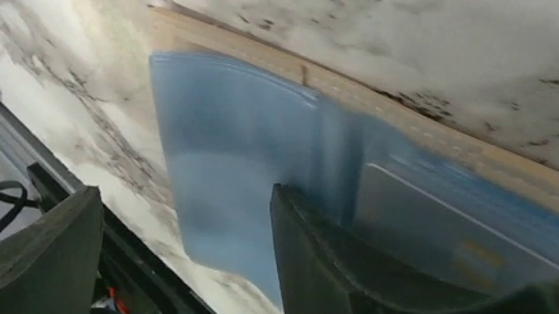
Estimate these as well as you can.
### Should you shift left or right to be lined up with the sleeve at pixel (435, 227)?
Right.

